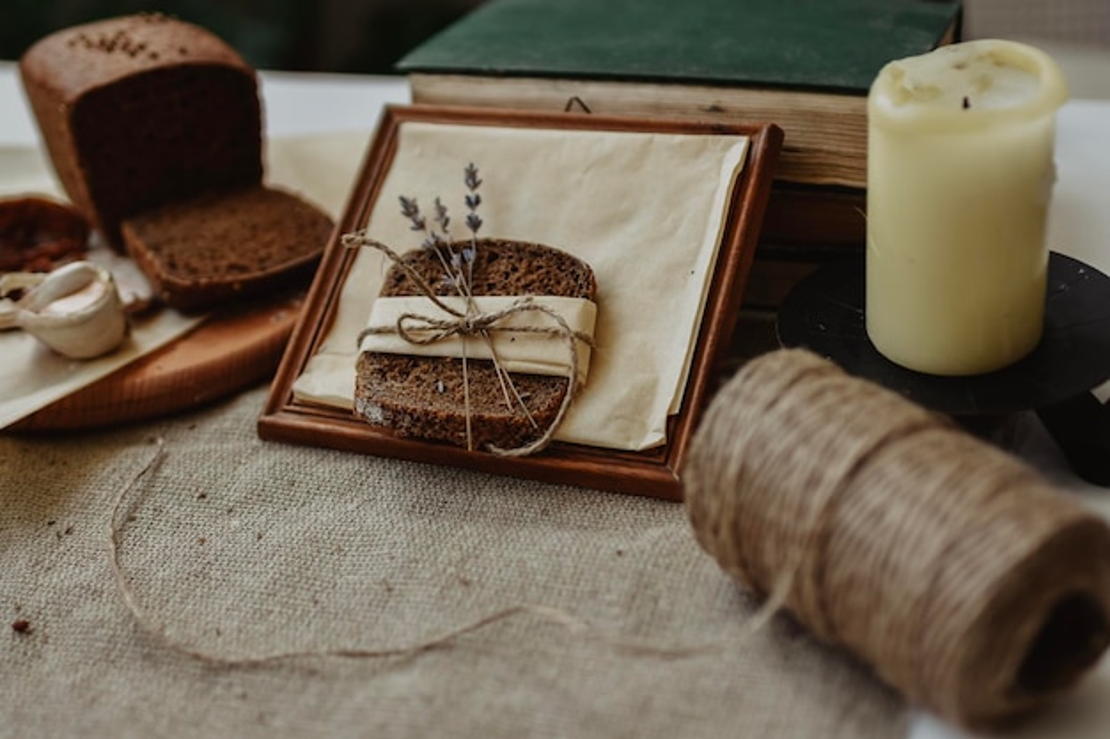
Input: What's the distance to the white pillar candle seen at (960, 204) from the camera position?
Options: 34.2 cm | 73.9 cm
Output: 73.9 cm
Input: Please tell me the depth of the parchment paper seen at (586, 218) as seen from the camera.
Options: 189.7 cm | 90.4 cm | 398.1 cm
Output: 90.4 cm
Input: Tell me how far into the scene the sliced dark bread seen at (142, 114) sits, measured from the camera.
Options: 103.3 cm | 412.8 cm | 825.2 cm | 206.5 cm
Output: 103.3 cm
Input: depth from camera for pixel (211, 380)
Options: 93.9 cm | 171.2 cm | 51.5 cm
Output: 93.9 cm
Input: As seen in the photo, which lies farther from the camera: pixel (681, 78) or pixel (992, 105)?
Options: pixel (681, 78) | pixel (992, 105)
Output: pixel (681, 78)
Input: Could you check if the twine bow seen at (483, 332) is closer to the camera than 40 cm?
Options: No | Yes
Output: No
